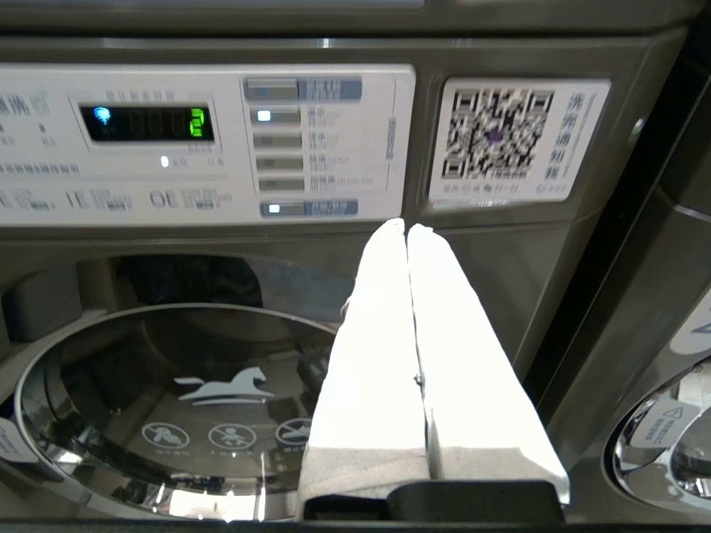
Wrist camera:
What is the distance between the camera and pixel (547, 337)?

about 23 inches

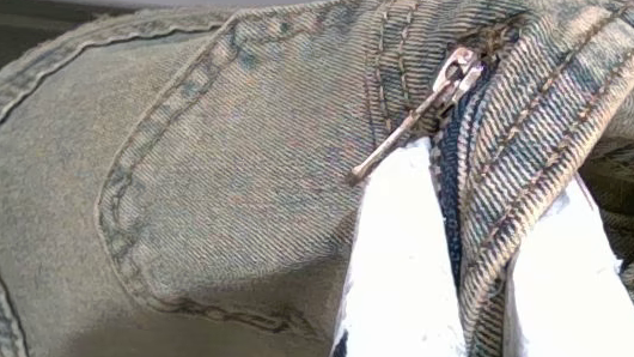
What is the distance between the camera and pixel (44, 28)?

about 14 inches

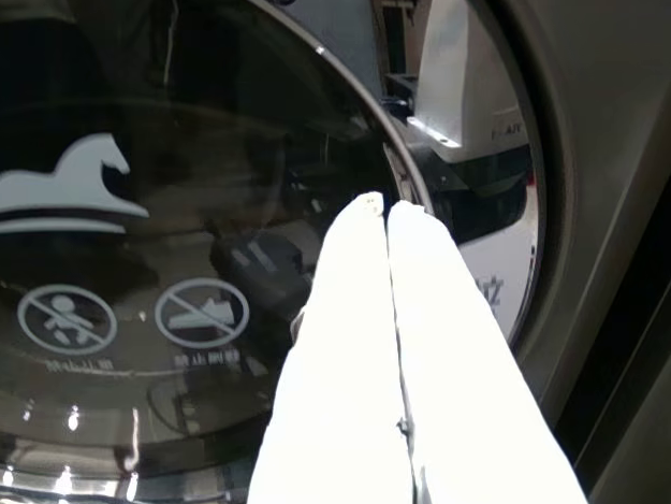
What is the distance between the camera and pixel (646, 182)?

about 15 inches

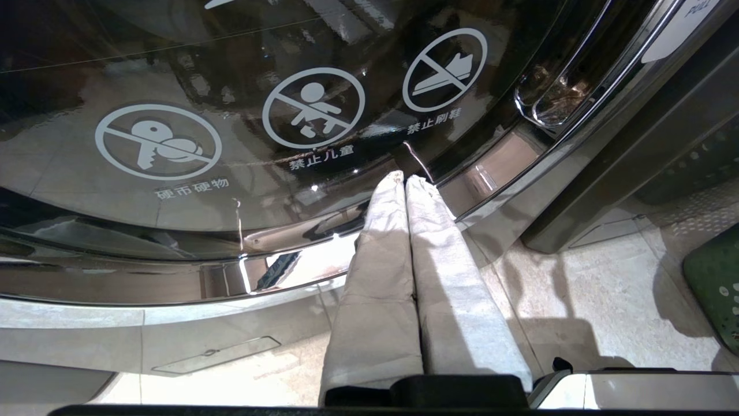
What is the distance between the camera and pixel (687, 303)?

about 28 inches

